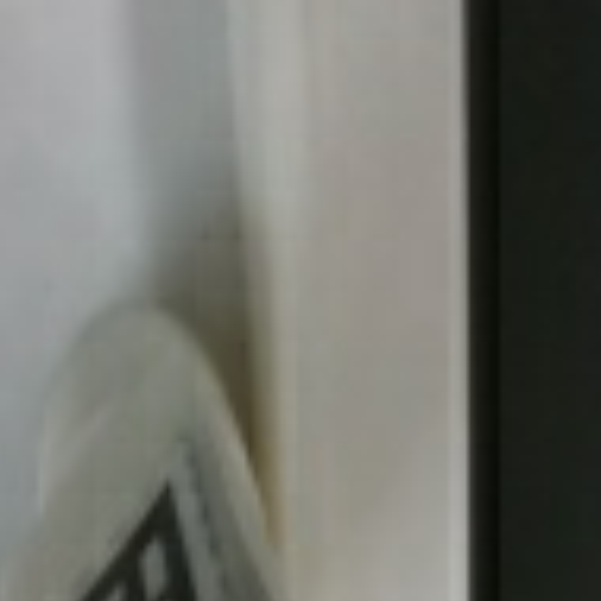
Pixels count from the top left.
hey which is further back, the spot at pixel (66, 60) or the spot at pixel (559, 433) the spot at pixel (559, 433)
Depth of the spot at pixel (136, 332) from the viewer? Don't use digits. fifteen centimetres
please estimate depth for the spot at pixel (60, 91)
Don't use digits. fifteen centimetres
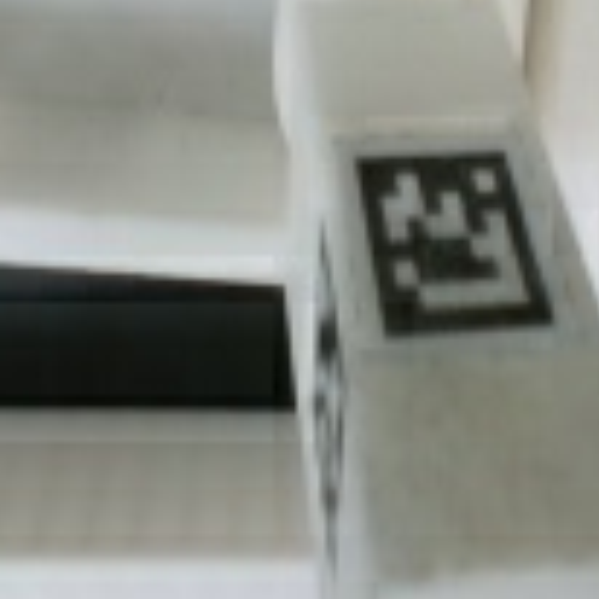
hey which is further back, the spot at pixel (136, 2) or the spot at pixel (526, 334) the spot at pixel (136, 2)
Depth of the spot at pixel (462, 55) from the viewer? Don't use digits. thirteen centimetres
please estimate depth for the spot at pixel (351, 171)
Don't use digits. twelve centimetres
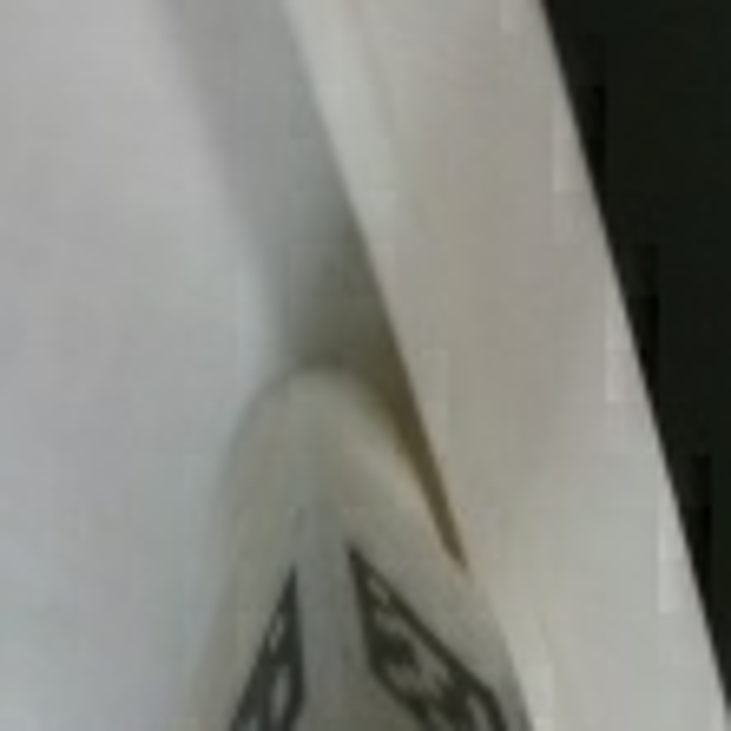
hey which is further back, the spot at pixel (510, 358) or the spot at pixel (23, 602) the spot at pixel (23, 602)
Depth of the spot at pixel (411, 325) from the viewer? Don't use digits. thirteen centimetres
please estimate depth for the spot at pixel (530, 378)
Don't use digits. fourteen centimetres
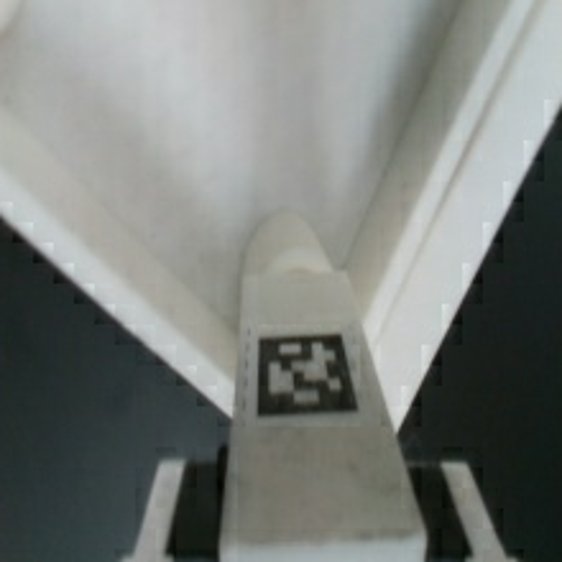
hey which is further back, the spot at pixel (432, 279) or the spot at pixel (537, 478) the spot at pixel (537, 478)
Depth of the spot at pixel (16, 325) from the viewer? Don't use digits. fourteen centimetres
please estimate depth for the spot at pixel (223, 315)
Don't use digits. sixteen centimetres
